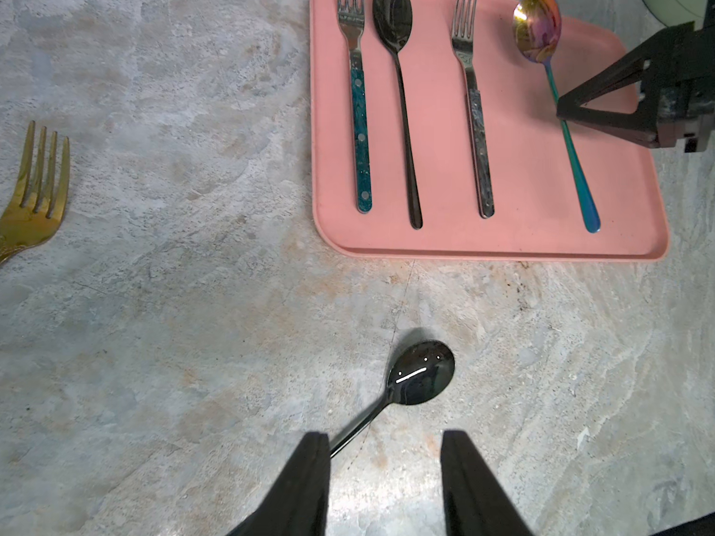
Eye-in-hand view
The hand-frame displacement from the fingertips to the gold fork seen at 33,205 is 21.1 centimetres left, 3.0 centimetres up and 12.4 centimetres forward.
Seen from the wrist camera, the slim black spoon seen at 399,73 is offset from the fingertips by 1.3 centimetres right.
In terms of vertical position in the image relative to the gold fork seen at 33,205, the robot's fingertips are further down.
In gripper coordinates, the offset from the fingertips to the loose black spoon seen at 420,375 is 2.5 centimetres right, 8.5 centimetres down and 11.1 centimetres forward.
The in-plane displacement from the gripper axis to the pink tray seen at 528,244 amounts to 13.4 centimetres right and 3.3 centimetres down.
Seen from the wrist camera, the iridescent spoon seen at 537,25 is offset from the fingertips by 14.6 centimetres right.
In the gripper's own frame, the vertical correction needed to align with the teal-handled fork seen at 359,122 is 6.6 centimetres up.
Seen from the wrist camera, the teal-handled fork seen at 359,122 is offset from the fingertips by 2.2 centimetres left.
